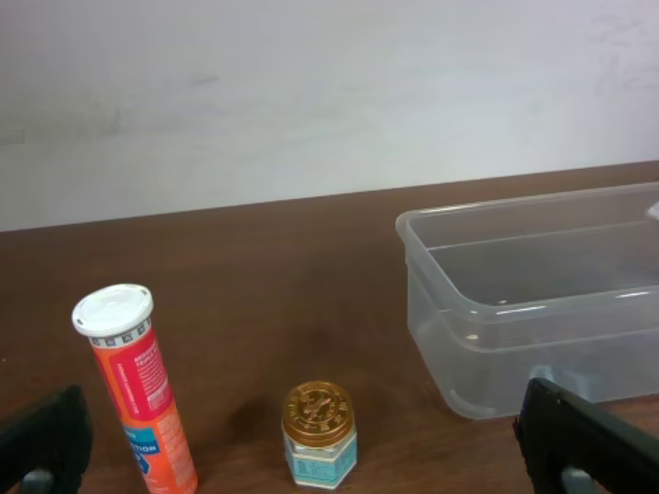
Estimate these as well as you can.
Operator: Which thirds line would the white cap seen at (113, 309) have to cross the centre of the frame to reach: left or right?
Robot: right
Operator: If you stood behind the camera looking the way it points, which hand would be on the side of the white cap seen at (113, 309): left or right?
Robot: left
